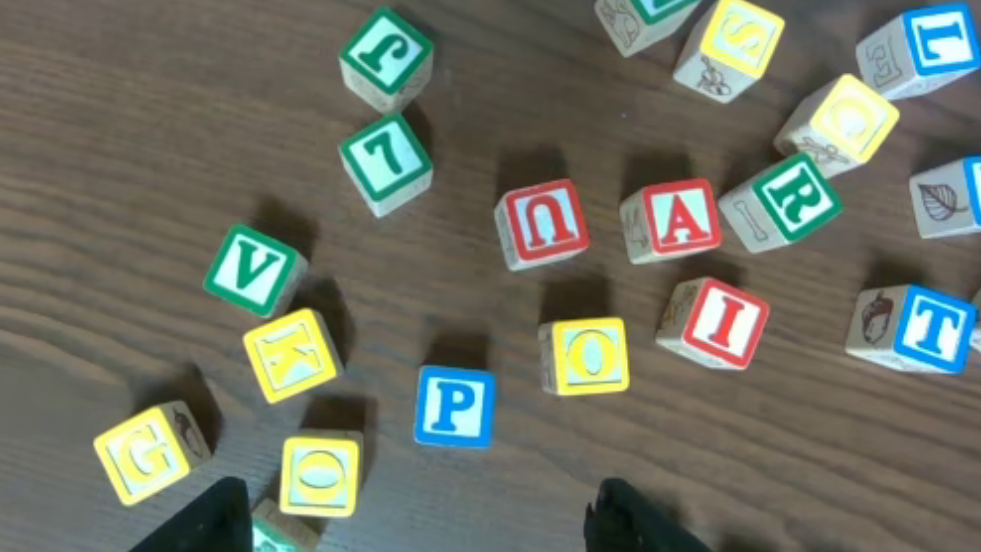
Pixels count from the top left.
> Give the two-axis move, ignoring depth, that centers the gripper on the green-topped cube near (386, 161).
left 12mm; up 2mm
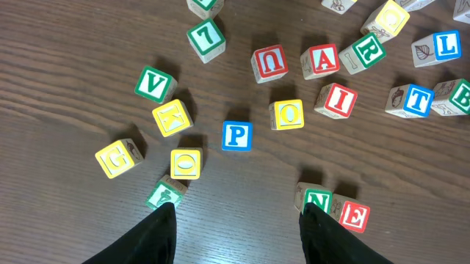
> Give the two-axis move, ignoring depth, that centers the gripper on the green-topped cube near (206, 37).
left 30mm; up 52mm
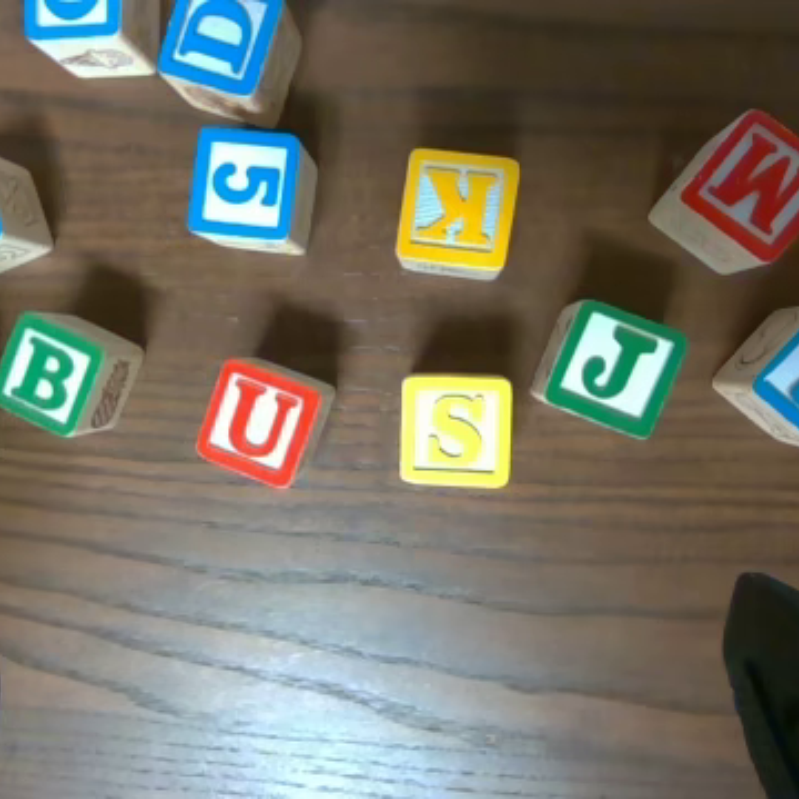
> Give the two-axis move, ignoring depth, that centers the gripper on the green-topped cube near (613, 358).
right 73mm; up 1mm
